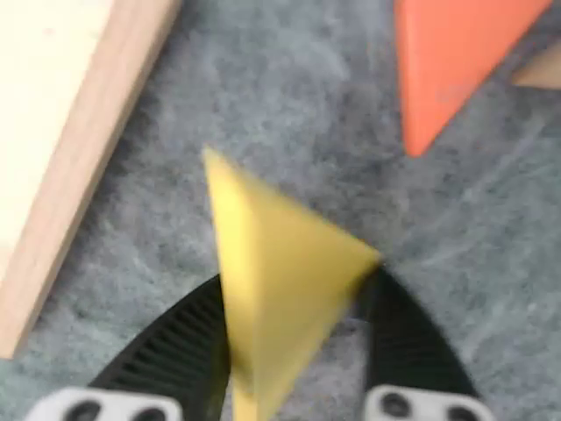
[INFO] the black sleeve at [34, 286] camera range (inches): No black sleeve in this image.
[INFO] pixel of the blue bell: Can't see any blue bell.
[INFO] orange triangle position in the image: [450, 53]
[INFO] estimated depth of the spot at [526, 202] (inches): 4
